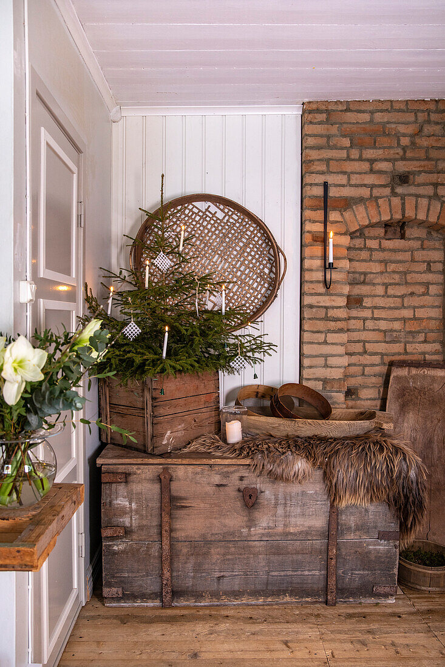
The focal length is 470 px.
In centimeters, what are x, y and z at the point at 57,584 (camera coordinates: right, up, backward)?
(-63, -96, -180)

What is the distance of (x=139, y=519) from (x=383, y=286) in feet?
6.06

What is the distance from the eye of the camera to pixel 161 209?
2.34 m

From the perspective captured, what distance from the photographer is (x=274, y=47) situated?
2100 mm

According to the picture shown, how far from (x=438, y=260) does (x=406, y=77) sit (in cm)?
101

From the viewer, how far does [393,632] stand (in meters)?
2.02

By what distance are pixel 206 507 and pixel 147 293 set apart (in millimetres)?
1022

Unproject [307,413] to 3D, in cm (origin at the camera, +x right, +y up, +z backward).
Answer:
(47, -44, -259)

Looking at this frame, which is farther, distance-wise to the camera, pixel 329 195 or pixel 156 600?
pixel 329 195

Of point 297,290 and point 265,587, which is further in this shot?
point 297,290

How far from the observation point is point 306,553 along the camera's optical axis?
216 cm

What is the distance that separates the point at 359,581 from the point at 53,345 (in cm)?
174

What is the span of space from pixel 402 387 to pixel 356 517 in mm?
857

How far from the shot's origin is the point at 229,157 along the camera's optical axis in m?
2.70

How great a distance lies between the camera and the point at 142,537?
2121 millimetres

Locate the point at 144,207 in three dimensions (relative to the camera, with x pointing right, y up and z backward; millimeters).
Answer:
(-448, 729, -2715)

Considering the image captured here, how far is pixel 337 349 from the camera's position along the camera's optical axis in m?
2.64

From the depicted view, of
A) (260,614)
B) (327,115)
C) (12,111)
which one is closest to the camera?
(12,111)

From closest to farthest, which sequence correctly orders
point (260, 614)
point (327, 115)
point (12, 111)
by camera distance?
1. point (12, 111)
2. point (260, 614)
3. point (327, 115)

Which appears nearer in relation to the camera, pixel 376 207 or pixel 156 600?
pixel 156 600

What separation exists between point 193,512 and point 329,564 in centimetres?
67

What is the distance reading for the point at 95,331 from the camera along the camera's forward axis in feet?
3.86

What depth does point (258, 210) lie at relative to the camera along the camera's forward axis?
270 centimetres
